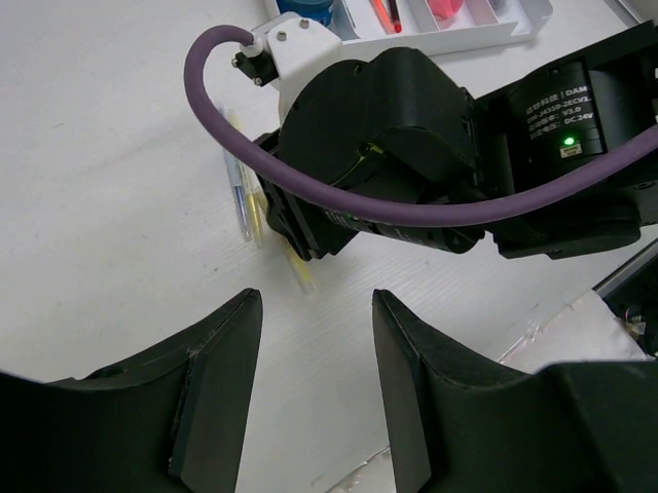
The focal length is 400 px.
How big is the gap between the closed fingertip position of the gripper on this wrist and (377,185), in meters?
0.05

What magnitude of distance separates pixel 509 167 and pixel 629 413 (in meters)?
0.17

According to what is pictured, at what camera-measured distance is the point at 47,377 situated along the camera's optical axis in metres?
0.32

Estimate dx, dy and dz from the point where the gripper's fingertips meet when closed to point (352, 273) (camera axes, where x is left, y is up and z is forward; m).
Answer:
(-0.025, -0.004, 0.237)

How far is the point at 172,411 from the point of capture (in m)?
0.07

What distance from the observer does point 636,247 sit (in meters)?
0.45

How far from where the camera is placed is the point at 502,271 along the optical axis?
41.1 cm

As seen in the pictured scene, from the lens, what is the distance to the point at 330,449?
0.34 meters

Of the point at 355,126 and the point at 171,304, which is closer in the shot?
the point at 355,126

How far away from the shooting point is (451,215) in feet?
0.45

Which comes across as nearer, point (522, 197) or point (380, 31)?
point (522, 197)

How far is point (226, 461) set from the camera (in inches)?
3.95

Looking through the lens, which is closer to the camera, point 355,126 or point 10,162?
point 355,126

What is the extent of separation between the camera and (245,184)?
1.286ft

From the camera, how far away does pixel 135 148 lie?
390 millimetres

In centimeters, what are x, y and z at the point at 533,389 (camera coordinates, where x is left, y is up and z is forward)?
(-1.9, -1.3, 3.8)

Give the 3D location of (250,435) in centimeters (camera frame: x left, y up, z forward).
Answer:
(6.8, -15.3, 33.3)

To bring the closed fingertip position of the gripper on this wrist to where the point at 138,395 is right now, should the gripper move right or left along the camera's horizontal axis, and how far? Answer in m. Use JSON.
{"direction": "left", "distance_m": 0.021}

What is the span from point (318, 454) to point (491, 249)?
0.26 meters

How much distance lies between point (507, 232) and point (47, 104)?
0.44m

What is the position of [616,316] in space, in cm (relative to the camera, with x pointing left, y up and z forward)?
(-29.8, -6.8, 41.7)

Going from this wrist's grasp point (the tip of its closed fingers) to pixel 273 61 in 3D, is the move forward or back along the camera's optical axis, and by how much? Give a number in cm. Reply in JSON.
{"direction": "forward", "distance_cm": 8.0}

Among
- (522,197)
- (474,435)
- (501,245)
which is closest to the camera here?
(474,435)

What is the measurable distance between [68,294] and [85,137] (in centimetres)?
15.4

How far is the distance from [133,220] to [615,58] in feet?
1.21

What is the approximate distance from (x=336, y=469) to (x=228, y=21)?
1.557 ft

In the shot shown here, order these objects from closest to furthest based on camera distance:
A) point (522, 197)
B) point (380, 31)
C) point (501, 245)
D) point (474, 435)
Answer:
point (474, 435) < point (522, 197) < point (501, 245) < point (380, 31)
